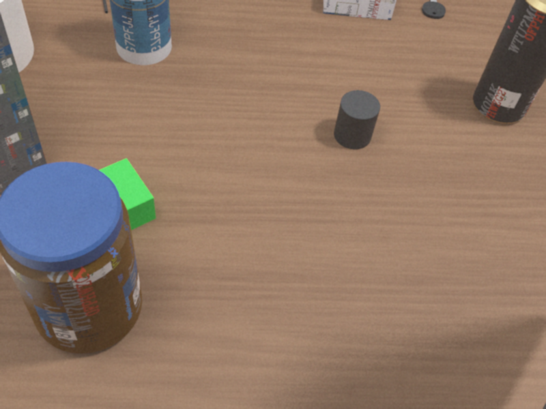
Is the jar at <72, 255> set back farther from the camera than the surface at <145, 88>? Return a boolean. False
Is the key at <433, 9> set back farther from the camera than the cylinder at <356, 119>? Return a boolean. True
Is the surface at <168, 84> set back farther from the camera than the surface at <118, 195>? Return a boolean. True
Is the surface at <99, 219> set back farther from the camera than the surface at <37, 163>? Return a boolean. False
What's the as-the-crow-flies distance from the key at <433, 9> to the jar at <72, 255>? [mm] 513
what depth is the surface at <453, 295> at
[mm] 532
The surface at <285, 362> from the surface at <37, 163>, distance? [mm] 260
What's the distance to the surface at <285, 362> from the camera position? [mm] 489
